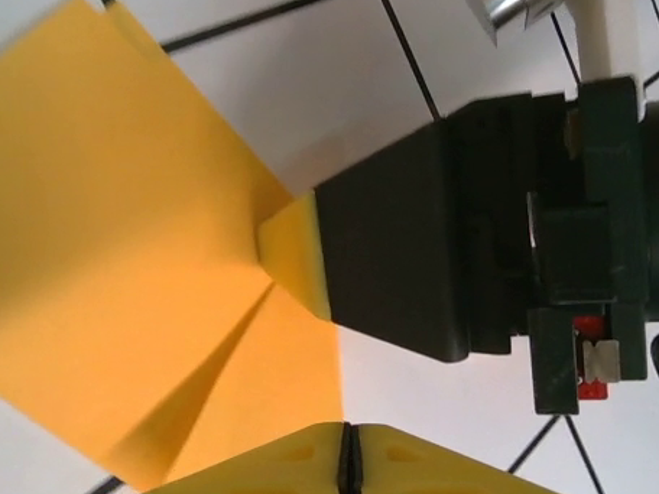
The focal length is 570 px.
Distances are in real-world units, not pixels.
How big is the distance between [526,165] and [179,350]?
0.107 metres

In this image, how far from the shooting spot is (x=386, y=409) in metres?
0.204

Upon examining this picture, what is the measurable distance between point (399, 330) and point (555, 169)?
5.3 centimetres

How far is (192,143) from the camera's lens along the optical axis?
0.567 feet

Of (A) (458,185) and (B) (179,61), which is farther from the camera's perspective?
(B) (179,61)

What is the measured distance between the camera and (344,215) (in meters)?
0.143

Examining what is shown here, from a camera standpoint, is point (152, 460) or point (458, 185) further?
point (152, 460)

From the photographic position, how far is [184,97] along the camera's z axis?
172 mm

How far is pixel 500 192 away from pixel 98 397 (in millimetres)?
117

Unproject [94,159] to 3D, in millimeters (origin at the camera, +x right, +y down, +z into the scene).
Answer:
(-64, -24, 158)

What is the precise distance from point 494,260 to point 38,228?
0.116 metres

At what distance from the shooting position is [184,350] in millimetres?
167

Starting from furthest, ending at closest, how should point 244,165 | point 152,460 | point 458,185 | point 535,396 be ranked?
point 244,165, point 152,460, point 458,185, point 535,396

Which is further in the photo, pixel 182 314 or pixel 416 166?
pixel 182 314

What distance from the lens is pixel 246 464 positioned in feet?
0.248

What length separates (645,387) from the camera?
291 mm

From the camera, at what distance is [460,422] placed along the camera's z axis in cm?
22.2

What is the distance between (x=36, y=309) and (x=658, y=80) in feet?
1.110

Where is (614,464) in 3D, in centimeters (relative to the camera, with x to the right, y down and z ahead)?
(13.8, 10.5, 27.2)

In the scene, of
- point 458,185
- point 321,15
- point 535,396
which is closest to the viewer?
point 535,396

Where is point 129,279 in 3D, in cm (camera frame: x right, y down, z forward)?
(-5.6, 0.9, 16.0)

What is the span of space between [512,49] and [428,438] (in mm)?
173

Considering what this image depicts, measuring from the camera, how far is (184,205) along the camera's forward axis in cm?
17.0
